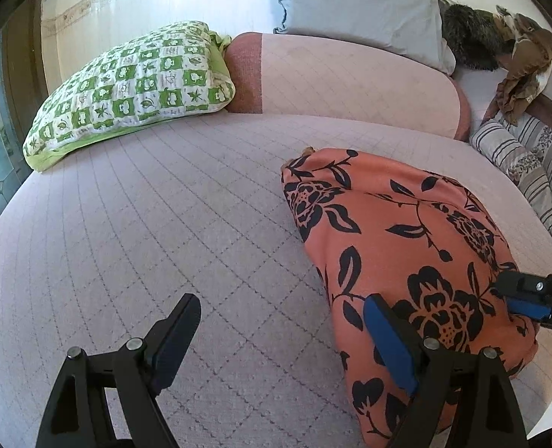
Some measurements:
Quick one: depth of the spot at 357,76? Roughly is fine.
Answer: ~47 cm
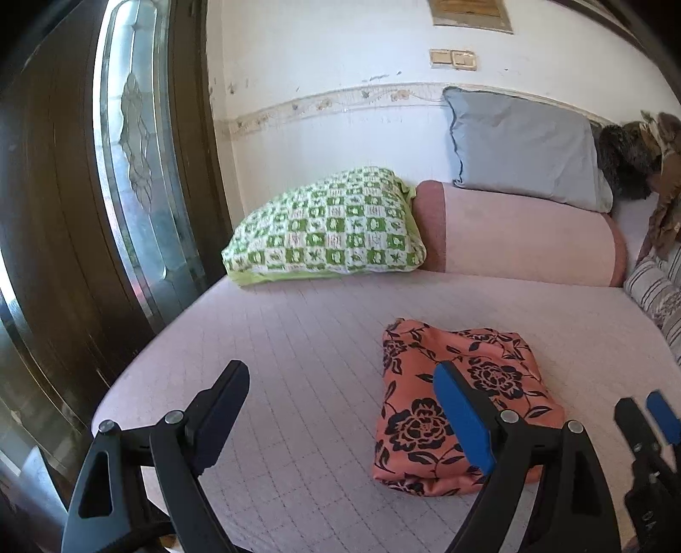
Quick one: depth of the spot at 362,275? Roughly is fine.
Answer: ~68 cm
